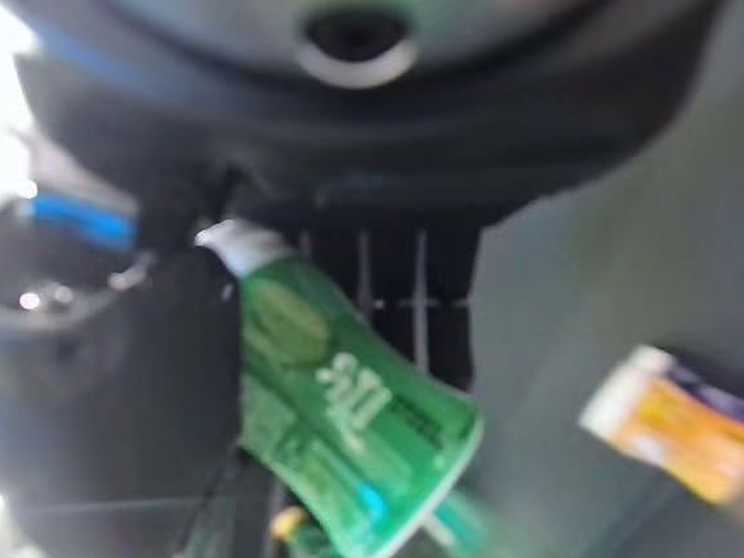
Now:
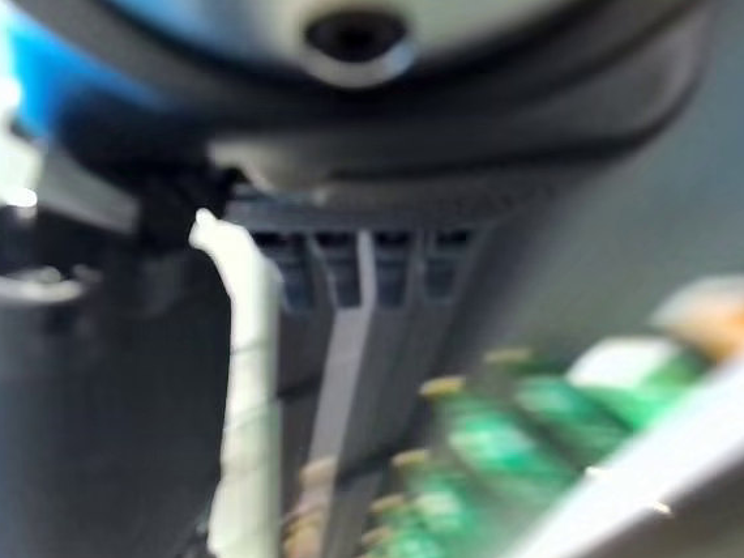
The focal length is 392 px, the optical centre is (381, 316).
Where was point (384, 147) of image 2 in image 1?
on the gripper
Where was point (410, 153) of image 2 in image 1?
on the gripper
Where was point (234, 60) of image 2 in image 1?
on the gripper
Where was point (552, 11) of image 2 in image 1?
on the gripper
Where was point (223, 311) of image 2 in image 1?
on the gripper
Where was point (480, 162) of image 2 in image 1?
on the gripper
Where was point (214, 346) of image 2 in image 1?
on the gripper
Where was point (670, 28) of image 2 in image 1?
on the gripper
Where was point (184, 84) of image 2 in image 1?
on the gripper
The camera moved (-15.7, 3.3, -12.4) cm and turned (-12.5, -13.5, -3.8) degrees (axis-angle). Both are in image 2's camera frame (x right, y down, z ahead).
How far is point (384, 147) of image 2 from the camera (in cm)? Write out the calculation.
Same point in image 1: it moves with the camera, so can't triangulate
Depth by eye ≈ 5.2 cm
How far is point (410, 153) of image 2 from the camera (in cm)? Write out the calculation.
Same point in image 1: it moves with the camera, so can't triangulate
Depth by eye ≈ 5.3 cm
